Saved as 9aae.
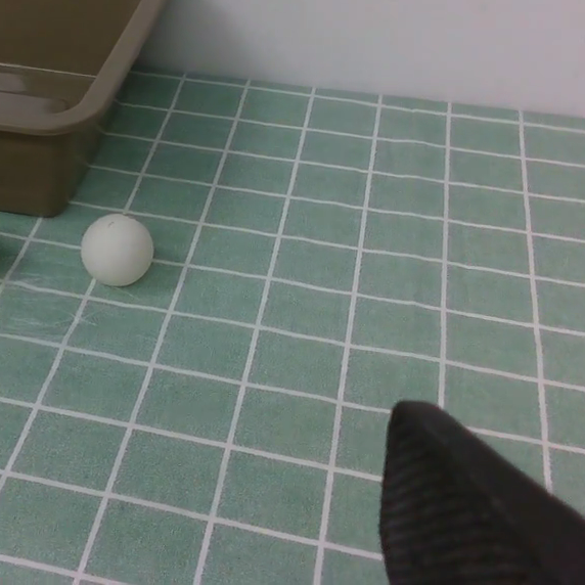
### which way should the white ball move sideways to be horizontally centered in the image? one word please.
Right

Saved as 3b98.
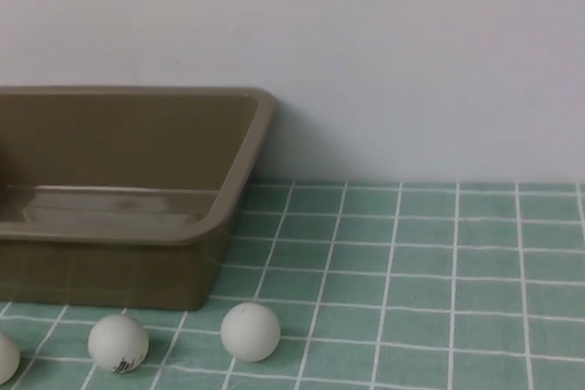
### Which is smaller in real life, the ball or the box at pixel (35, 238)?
The ball

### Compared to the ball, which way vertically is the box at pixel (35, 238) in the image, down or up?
Up

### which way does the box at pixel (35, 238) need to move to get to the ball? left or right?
Right

